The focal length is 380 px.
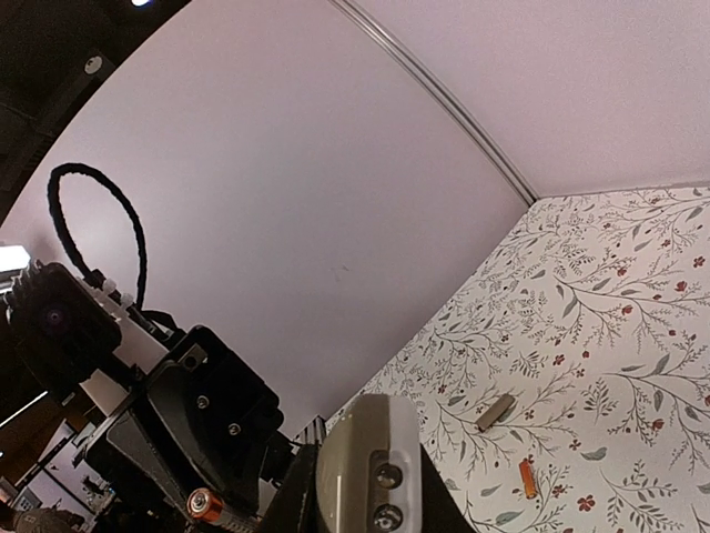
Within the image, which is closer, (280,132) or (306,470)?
(306,470)

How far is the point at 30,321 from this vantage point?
0.374 ft

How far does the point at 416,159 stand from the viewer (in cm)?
82.0

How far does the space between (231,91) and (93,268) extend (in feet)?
1.659

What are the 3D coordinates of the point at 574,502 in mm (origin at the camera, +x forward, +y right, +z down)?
(253, 194, 211)

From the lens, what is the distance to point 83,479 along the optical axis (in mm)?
2702

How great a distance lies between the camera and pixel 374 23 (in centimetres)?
76.6

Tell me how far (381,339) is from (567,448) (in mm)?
553

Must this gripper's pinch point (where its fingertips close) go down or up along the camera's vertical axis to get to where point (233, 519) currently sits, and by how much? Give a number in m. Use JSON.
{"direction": "down", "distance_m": 0.030}

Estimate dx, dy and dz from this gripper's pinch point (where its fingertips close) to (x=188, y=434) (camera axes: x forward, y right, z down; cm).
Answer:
(3.1, -6.5, 1.1)

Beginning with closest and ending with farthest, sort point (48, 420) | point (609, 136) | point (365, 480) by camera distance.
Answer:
point (365, 480)
point (609, 136)
point (48, 420)

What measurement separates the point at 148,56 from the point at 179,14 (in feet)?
0.413

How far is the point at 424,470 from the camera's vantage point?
77mm

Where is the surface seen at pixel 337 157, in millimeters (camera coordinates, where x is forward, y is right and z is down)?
(792, -40, -233)

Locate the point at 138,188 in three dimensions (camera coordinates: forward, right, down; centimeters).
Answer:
(72.6, -47.9, -17.0)

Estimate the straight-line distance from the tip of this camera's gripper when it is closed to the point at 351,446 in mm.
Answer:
33

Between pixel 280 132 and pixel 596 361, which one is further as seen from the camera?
pixel 280 132

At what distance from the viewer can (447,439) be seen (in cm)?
46.1

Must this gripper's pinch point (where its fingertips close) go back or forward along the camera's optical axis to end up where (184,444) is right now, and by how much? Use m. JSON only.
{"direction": "forward", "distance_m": 0.028}

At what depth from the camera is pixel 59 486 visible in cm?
247.6

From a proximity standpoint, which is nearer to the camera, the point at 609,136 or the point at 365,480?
the point at 365,480

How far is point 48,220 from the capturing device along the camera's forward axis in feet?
2.269

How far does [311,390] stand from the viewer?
826 mm

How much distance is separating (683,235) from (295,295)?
0.713 m

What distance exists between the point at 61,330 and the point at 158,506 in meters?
0.110

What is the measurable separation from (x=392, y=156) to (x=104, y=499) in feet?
13.063

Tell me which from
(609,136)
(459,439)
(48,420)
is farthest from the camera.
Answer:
(48,420)
